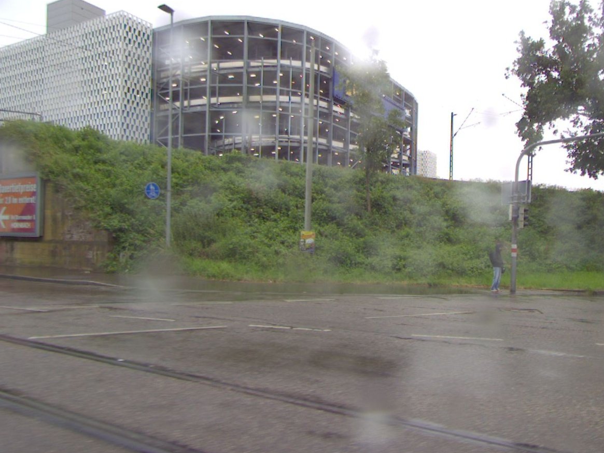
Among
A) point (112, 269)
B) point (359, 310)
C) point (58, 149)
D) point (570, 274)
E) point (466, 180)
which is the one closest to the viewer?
point (359, 310)

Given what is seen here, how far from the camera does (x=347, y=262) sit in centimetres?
2074

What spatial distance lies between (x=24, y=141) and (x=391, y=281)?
60.4 feet

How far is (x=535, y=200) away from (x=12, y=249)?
33.6 metres

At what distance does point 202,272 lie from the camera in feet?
64.2

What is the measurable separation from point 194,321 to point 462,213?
82.7 feet

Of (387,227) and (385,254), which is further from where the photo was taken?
(387,227)

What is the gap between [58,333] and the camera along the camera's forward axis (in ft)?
26.1

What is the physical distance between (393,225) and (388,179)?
6475 mm

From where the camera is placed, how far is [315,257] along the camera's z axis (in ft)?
69.2

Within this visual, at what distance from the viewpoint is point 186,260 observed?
20.2 meters

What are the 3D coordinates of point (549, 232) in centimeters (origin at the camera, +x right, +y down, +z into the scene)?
(1630, 41, 3242)

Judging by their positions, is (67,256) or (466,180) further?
(466,180)

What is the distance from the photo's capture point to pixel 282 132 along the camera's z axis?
220 ft

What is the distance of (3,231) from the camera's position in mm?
25167

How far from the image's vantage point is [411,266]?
2110 cm

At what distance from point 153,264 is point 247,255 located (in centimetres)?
352

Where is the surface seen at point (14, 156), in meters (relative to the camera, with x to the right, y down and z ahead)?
(-13.36, -3.15, 25.19)

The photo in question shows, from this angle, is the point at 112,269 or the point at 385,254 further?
the point at 385,254

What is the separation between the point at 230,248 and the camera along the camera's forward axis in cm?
2065

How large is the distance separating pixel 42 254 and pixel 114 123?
47.7 meters

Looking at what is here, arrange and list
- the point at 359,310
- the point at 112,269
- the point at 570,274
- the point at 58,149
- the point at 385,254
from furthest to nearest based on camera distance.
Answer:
1. the point at 58,149
2. the point at 570,274
3. the point at 385,254
4. the point at 112,269
5. the point at 359,310

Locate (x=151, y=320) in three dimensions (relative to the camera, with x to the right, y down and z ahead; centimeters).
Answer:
(-271, 165, 947)
